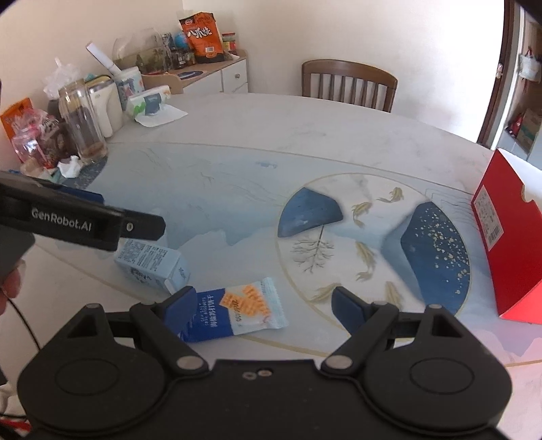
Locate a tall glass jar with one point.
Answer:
(83, 125)

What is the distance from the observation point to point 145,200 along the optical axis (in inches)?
12.63

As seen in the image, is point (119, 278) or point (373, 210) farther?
point (373, 210)

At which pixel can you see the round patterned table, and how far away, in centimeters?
[237,189], 32.8 centimeters

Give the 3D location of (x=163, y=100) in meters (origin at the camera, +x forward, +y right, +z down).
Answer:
(0.524, -0.250, -0.325)

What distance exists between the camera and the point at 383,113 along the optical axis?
1.734ft

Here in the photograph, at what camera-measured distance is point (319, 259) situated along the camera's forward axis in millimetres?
251

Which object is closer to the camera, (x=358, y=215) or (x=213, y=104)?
(x=358, y=215)

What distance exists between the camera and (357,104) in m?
1.07

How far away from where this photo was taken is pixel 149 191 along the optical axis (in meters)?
0.34

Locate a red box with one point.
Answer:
(508, 247)

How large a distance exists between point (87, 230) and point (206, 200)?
0.21m

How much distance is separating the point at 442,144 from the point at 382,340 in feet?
1.86

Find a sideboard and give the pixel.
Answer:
[216,76]

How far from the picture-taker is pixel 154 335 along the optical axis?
67 mm

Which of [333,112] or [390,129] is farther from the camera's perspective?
[333,112]

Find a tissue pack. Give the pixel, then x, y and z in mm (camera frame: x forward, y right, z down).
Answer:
(149, 105), at (505, -279, -305)

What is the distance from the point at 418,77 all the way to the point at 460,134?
38.9cm

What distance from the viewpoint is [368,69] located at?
35.35 inches

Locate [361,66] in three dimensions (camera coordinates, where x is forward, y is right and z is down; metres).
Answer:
(0.904, 0.436, -0.748)

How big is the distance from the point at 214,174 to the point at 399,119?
471 mm

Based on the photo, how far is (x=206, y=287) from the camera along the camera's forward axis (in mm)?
231
